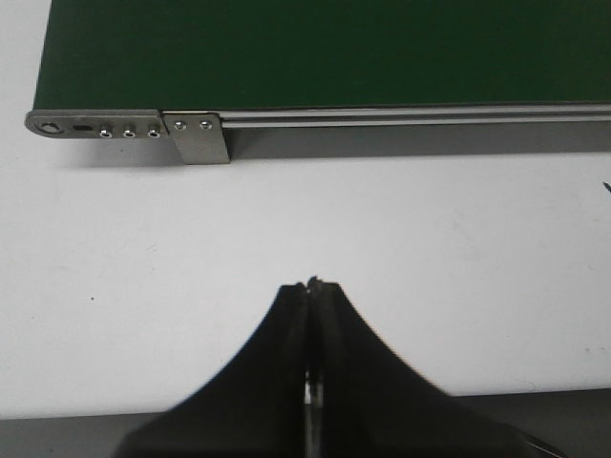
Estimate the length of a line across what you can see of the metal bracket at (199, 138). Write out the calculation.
Physical size ~ 3.4 cm
Edges: (172, 140), (224, 138)
Size in the image = sqrt((224 - 172)**2 + (140 - 138)**2) = 52 px
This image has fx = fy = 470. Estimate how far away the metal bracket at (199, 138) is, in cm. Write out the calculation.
Depth = focal length * physical size / size in the image = 470 * 3.4 / 52 = 30.7 cm
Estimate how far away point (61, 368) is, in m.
0.298
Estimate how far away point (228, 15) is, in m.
0.311
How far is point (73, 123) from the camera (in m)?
0.284
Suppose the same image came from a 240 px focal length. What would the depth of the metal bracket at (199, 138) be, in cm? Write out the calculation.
Depth = focal length * physical size / size in the image = 240 * 3.4 / 52 = 15.7 cm
